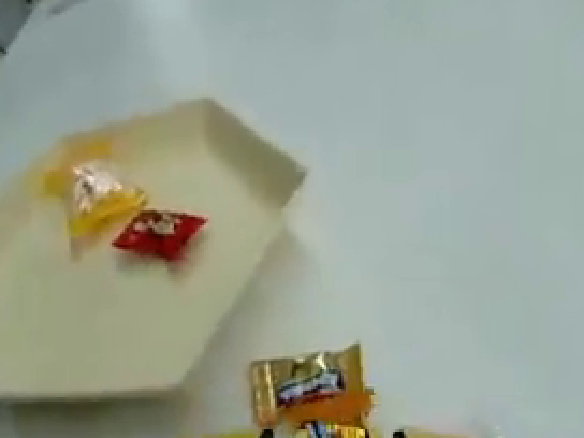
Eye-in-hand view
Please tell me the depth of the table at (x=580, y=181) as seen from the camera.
22.5 centimeters

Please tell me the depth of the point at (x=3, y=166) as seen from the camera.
35.9 centimeters

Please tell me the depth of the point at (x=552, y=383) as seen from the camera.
14.8 centimeters

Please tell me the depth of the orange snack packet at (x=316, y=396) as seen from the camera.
15.8 centimeters

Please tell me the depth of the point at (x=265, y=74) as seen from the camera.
38.0 centimeters

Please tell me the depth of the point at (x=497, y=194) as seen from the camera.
22.9 centimeters

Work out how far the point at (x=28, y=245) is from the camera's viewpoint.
25.8 centimeters

